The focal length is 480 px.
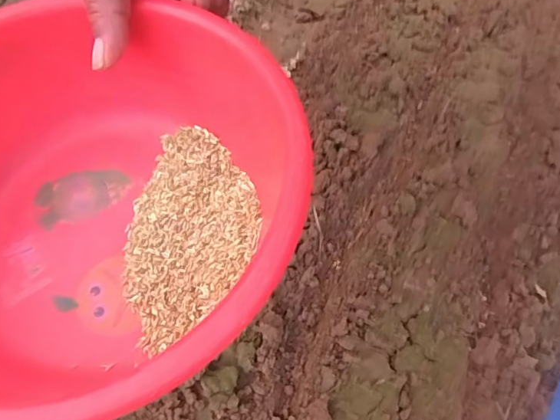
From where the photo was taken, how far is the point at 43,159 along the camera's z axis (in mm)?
336

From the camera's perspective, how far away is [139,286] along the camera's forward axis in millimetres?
288

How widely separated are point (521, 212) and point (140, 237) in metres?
0.56

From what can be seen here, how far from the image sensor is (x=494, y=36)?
97.6 centimetres

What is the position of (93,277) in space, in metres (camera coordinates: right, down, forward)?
(-0.120, 0.044, 0.297)

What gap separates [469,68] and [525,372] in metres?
0.59

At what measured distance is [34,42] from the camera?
32.1 centimetres

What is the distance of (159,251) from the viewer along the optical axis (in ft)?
0.98

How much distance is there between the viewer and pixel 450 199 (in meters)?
0.68

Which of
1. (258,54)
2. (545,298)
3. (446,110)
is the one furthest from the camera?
(446,110)

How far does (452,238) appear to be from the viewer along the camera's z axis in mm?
640

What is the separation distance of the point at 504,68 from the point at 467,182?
0.35m

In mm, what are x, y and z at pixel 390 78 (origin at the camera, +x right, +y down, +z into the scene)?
(192, -228, 865)

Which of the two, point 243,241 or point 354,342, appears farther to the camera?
point 354,342

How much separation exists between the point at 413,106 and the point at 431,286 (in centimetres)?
36.3

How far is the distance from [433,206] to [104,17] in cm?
50.9

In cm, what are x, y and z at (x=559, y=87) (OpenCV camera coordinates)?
(49.1, -21.1, 87.6)

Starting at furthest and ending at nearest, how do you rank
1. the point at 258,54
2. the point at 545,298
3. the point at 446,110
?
1. the point at 446,110
2. the point at 545,298
3. the point at 258,54

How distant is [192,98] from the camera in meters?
0.34

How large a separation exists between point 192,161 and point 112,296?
10.6 centimetres

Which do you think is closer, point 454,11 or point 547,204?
point 547,204

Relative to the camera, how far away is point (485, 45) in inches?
37.95

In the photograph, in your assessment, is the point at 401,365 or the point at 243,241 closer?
the point at 243,241
